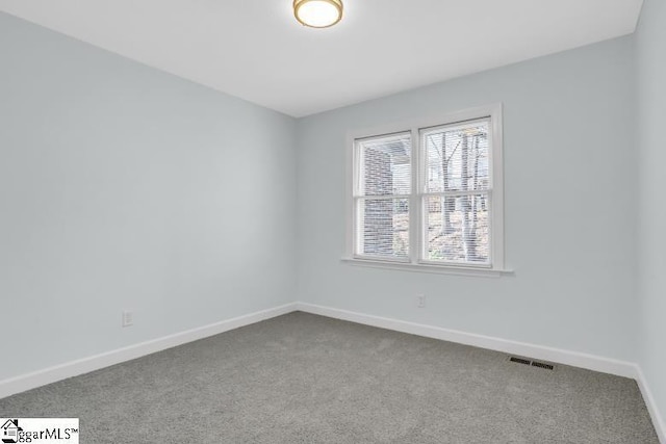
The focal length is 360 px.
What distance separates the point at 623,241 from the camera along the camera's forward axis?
106 inches

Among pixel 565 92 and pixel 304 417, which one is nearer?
pixel 304 417

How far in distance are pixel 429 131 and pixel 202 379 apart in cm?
305

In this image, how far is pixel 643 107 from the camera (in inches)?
93.1

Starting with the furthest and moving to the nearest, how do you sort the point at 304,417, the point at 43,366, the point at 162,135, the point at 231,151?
the point at 231,151, the point at 162,135, the point at 43,366, the point at 304,417

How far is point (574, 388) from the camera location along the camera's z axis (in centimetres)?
248

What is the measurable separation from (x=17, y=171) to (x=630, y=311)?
14.7ft

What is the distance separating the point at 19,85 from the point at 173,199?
4.40 ft

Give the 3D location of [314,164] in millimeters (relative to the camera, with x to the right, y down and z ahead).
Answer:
(-232, -730, 4602)

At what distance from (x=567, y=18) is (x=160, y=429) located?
3.66 m

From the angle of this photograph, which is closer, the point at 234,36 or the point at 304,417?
the point at 304,417

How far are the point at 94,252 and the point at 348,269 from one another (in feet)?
8.33

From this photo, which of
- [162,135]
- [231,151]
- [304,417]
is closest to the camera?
[304,417]

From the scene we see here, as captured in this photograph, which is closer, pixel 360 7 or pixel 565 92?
pixel 360 7

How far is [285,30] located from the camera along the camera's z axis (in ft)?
8.66

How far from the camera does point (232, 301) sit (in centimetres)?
395

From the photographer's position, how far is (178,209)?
136 inches

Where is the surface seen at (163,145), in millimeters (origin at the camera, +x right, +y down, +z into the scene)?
(-1564, -712, 3334)

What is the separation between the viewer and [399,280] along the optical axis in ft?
12.7

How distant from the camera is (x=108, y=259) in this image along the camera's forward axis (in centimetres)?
294

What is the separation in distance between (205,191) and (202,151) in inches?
16.2

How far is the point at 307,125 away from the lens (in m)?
4.69

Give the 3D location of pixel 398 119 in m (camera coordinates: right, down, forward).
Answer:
(0.70, -1.11, 3.90)
